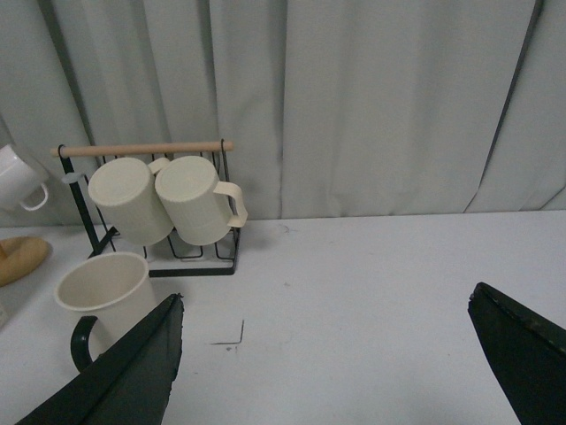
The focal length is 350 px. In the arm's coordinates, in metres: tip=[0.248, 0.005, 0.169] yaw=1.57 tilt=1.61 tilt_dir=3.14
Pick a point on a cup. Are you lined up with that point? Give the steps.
Cup: pixel (102, 292)
Spot straight below the gripper: below the image
Offset right in the image ≈ -0.229 m
Offset up in the image ≈ 0.246 m
Image right, in the arm's axes = (cos(yaw), sin(yaw)) = (cos(1.57), sin(1.57)) = (0.001, 1.000)
Image up, in the arm's axes = (-sin(yaw), cos(yaw)) = (-1.000, 0.001)
Move = offset right × image right + offset up × image up = -0.229 × (0.001, 1.000) + 0.246 × (-1.000, 0.001) = (-0.246, -0.229) m
New position = tip + move = (0.248, 0.005) + (-0.246, -0.229) = (0.002, -0.224) m
Distance to move = √((-0.246)² + (-0.229)²) = 0.336 m
Lined up (within 0.02 m)? 0.336 ≥ 0.02, so no
